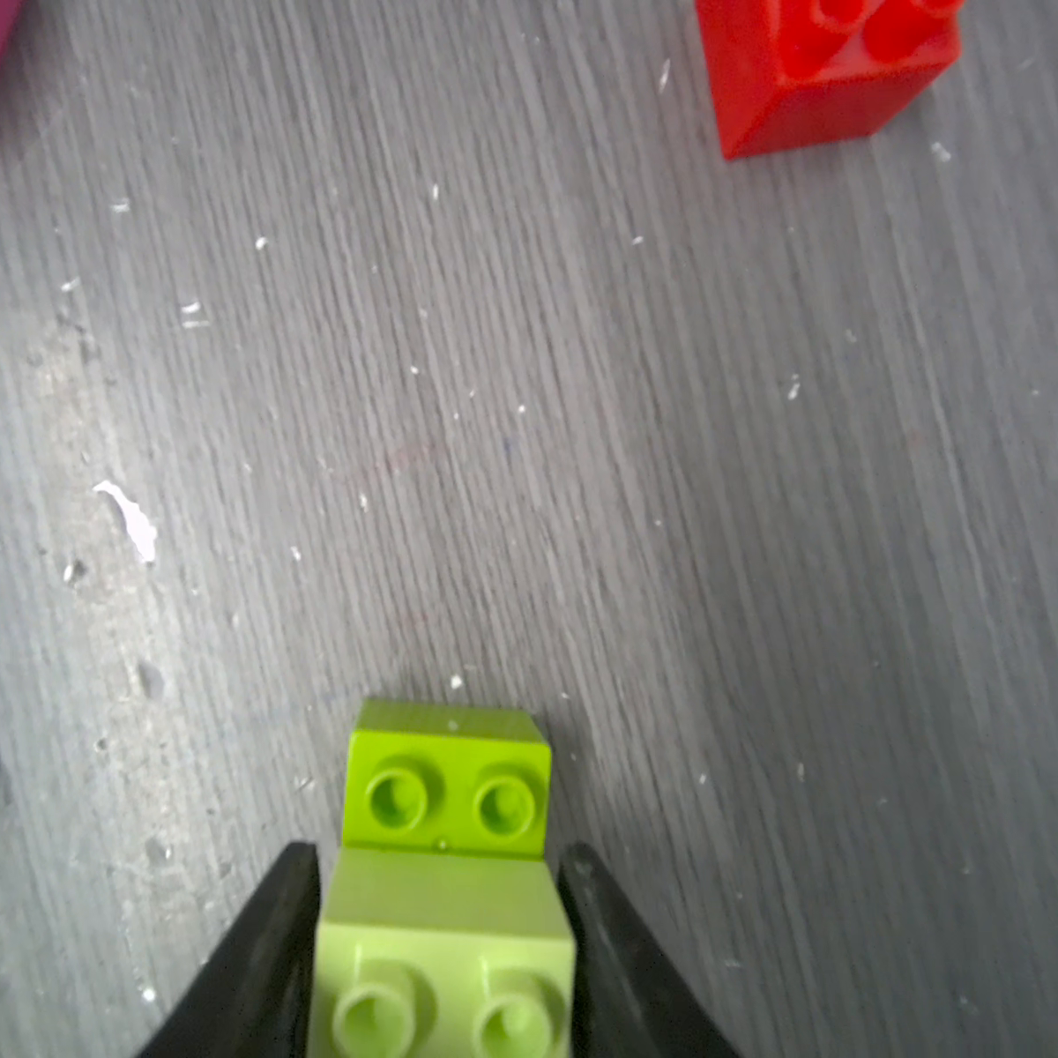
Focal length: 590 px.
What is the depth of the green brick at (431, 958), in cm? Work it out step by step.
Physical size ≈ 3.2 cm
Opposite edges: (315, 951), (574, 967)
Apparent size = sqrt((574 - 315)^2 + (967 - 951)^2) = 259 px
Distance from the camera = focal length * physical size / apparent size = 590 * 3.2 / 259 = 7.3 cm
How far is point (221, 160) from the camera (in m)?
0.11
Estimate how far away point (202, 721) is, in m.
0.11
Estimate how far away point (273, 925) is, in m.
0.07
